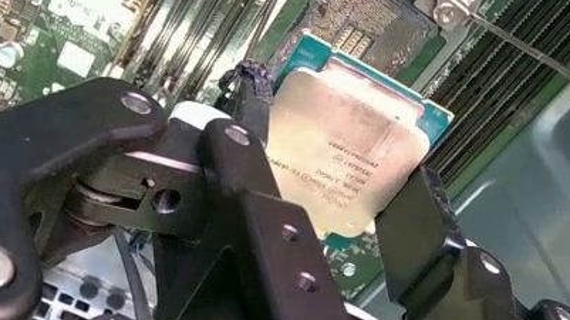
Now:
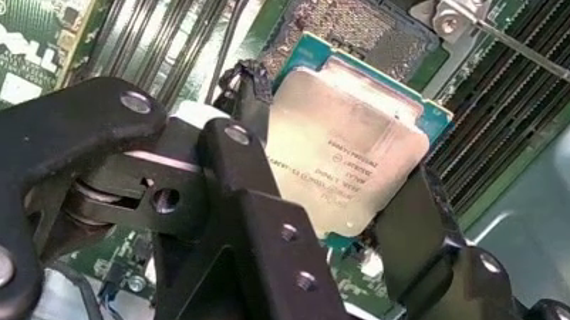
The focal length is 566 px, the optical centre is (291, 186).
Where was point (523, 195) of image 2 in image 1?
[504, 167]
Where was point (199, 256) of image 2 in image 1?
on the gripper
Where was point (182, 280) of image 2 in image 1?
on the gripper
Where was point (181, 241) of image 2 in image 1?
on the gripper
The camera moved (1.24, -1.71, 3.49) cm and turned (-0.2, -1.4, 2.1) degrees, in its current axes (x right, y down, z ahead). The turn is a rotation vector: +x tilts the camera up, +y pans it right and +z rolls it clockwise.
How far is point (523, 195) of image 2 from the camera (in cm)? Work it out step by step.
Same point in image 1: (504, 167)
Lens distortion: small
Without the rotation = (504, 167) rotated by (0.2, 1.4, -2.1) degrees = (519, 157)
Shift in y = 157 - 195 = -38 px
Pixels from centre = 157 - 186 = -29 px
Depth = (focal length * move down - pixels from centre * move ahead) / shift = (566 * (-1.71) - (-29) * 3.49) / (-38) = (-967.86 - (-101.21)) / (-38) = -866.65 / (-38) = 22.8 cm
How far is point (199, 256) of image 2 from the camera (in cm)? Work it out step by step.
Same point in image 1: it moves with the camera, so can't triangulate
Estimated depth: about 9.9 cm
